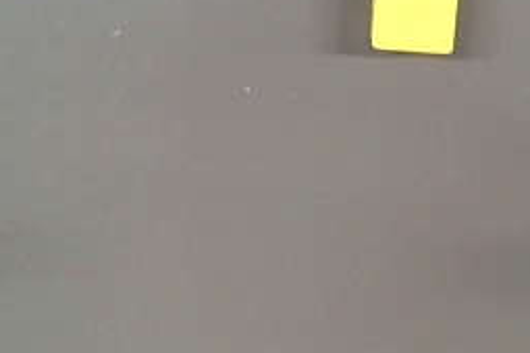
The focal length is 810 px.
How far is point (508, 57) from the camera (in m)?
0.540
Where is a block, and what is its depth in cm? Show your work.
Location: (412, 9)
Opposite edges: (371, 7), (460, 13)
Size in pixels = √((460 - 371)² + (13 - 7)²) = 89 px
True size ≈ 5.4 cm
Depth = focal length · true size / size in pixels = 810 · 5.4 / 89 = 49.1 cm
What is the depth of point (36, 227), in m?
0.587
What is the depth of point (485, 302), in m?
0.588
